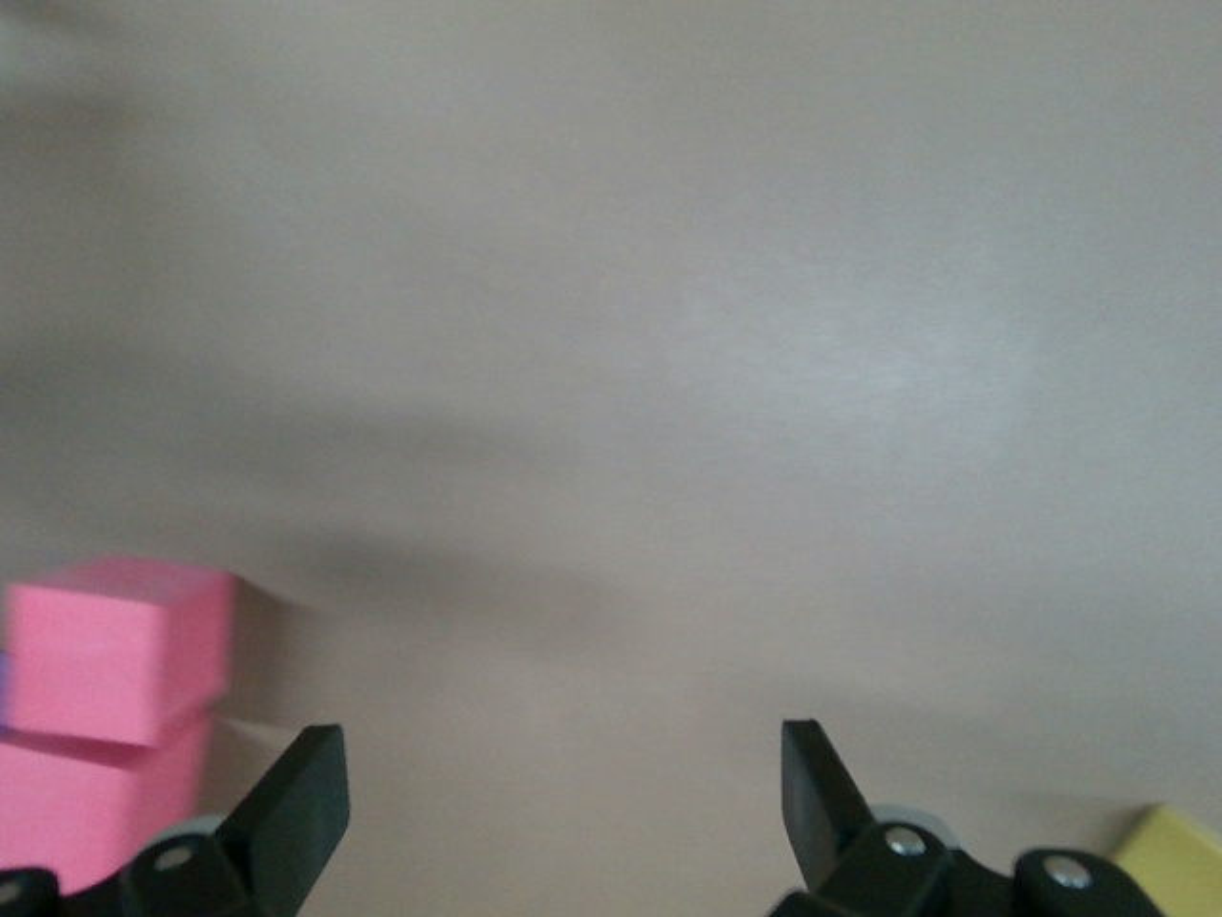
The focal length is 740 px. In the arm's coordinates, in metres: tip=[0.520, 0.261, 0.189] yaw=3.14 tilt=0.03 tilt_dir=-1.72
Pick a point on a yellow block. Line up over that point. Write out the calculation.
Yellow block: pixel (1173, 854)
Going straight down, the gripper lands at: (587, 549)
Offset right in the image ≈ 0.282 m
Offset up in the image ≈ -0.153 m
Image right, in the arm's axes = (cos(yaw), sin(yaw)) = (cos(3.14), sin(3.14)) = (-1.000, 0.002)
Image up, in the arm's axes = (-sin(yaw), cos(yaw)) = (-0.002, -1.000)
Move = offset right * image right + offset up * image up = 0.282 * (-1.000, 0.002) + (-0.153) * (-0.002, -1.000) = (-0.282, 0.154) m
Goal = tip + move = (0.520, 0.261) + (-0.282, 0.154) = (0.238, 0.415) m
Distance to move = sqrt((-0.282)^2 + 0.154^2) = 0.321 m
Lined up before the move (within 0.02 m)? 0.321 >= 0.02, so no
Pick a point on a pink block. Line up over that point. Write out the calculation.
Pink block: pixel (117, 639)
Going straight down, the gripper lands at: (587, 549)
Offset right in the image ≈ -0.188 m
Offset up in the image ≈ -0.020 m
Image right, in the arm's axes = (cos(yaw), sin(yaw)) = (cos(3.14), sin(3.14)) = (-1.000, 0.002)
Image up, in the arm's axes = (-sin(yaw), cos(yaw)) = (-0.002, -1.000)
Move = offset right * image right + offset up * image up = -0.188 * (-1.000, 0.002) + (-0.020) * (-0.002, -1.000) = (0.188, 0.020) m
Goal = tip + move = (0.520, 0.261) + (0.188, 0.020) = (0.708, 0.281) m
Distance to move = sqrt(0.188^2 + 0.020^2) = 0.189 m
Lined up before the move (within 0.02 m)? 0.189 >= 0.02, so no
